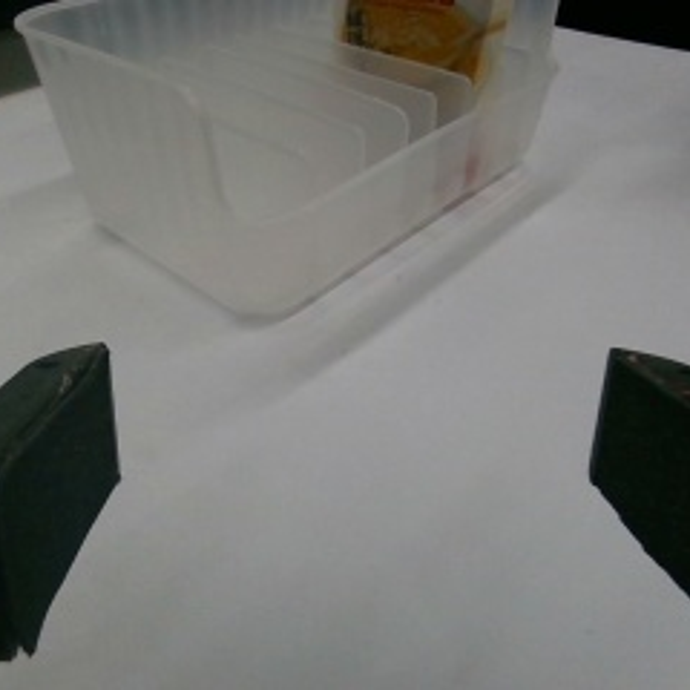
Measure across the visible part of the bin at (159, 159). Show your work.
True size ~ 22.8 cm
Edges: (73, 159), (518, 159)
Size in pixels = 518 - 73 = 445 px
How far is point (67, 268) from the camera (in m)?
0.281
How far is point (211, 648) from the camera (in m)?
0.157
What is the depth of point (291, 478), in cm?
19.5
